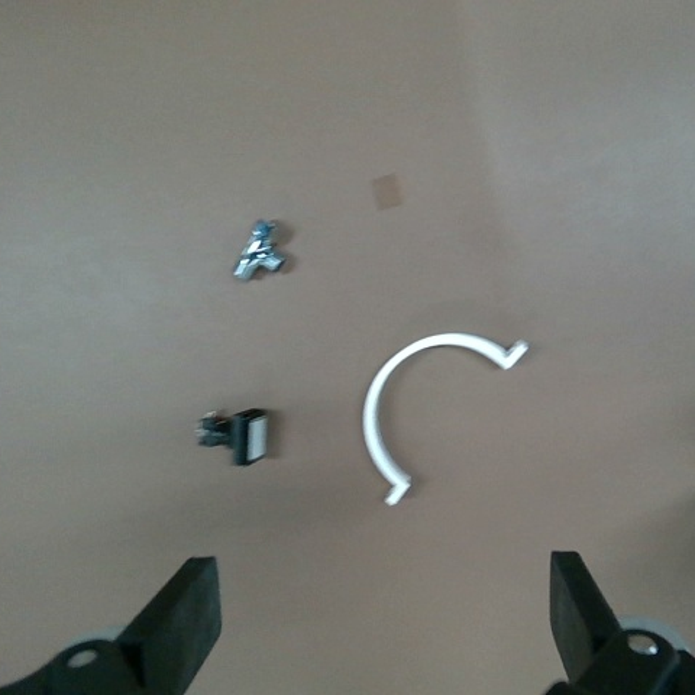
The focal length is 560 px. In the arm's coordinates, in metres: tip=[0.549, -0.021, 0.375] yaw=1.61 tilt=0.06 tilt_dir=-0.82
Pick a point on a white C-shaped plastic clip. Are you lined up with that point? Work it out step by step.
White C-shaped plastic clip: at (481, 346)
Where the gripper would land: (430, 368)
Error right in the picture: about 0.048 m
Error up in the picture: about 0.021 m
Picture right, in the arm's axes = (cos(yaw), sin(yaw)) = (cos(1.61), sin(1.61)) = (-0.039, 0.999)
Picture up, in the arm's axes = (-sin(yaw), cos(yaw)) = (-0.999, -0.039)
Move = error right * picture right + error up * picture up = 0.048 * (-0.039, 0.999) + 0.021 * (-0.999, -0.039) = (-0.023, 0.047) m
New position = tip + move = (0.549, -0.021) + (-0.023, 0.047) = (0.526, 0.026) m
Length of the move = sqrt((-0.023)^2 + 0.047^2) = 0.052 m
Lined up (within 0.02 m)? 0.052 >= 0.02, so no
